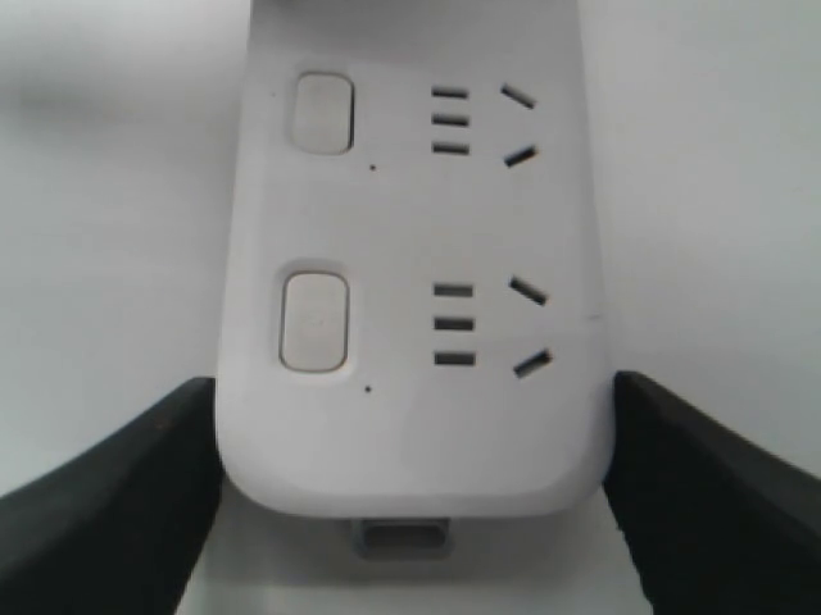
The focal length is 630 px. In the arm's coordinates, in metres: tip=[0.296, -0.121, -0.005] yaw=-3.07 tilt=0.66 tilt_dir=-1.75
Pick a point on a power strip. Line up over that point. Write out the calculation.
Power strip: pixel (414, 370)
Where the gripper would land: (416, 447)
Offset right in the image: about -0.003 m
Offset up in the image: about 0.011 m
Image right, in the arm's axes = (cos(yaw), sin(yaw)) = (cos(-3.07), sin(-3.07)) = (-0.997, -0.072)
Image up, in the arm's axes = (-sin(yaw), cos(yaw)) = (0.072, -0.997)
Move = offset right * image right + offset up * image up = -0.003 * (-0.997, -0.072) + 0.011 * (0.072, -0.997) = (0.004, -0.011) m
New position = tip + move = (0.296, -0.121) + (0.004, -0.011) = (0.300, -0.132) m
Distance to move = sqrt(0.004^2 + (-0.011)^2) = 0.012 m
Lined up already (within 0.02 m)? 0.012 < 0.02, so yes
